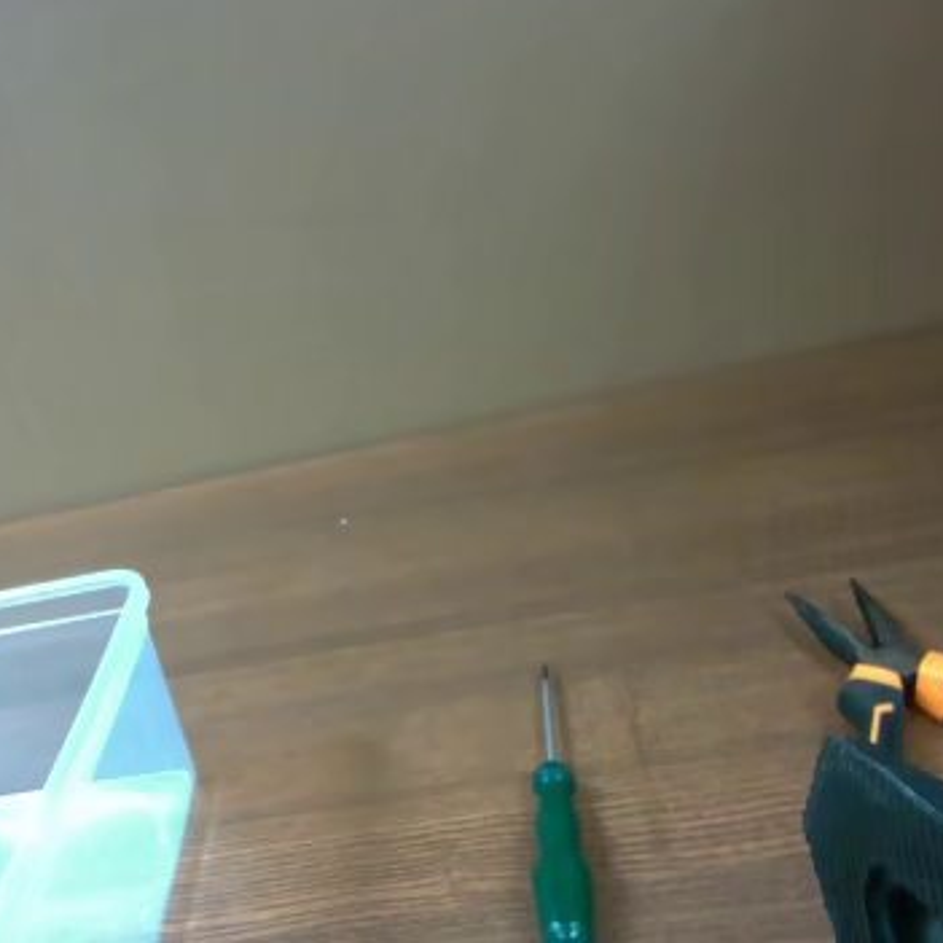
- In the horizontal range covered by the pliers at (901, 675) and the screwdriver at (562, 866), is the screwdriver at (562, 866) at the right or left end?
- Left
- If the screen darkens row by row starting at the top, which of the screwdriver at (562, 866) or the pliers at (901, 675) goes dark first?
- The pliers
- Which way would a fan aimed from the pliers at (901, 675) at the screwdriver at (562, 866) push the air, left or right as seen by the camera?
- Left
